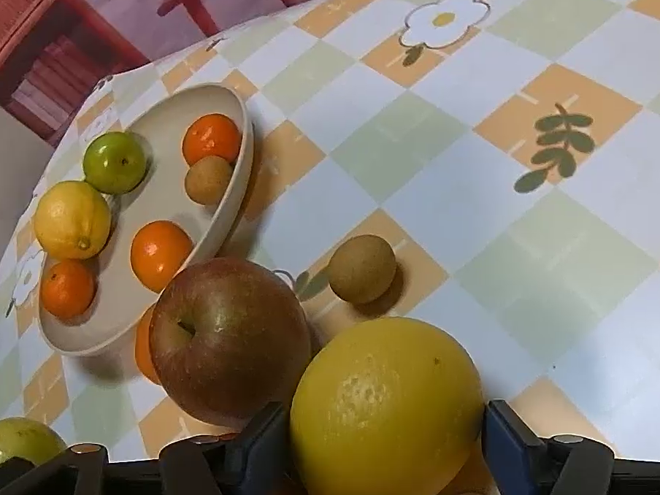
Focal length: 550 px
Q1. how wide the small brown fruit @ (361,269) is? Reply in plain English.
A1. Close to 0.028 m.

Q2. What distance separates the green apple @ (113,160) from the camera? Reply in plain English.
A2. Close to 0.337 m.

Q3. What's the depth to the small brown fruit @ (361,269)? Reply in plain English.
A3. Estimated at 0.209 m.

Q4. How far away does the lemon @ (385,411) sit from the point where this was shot? Reply in plain English.
A4. It's roughly 0.128 m from the lens.

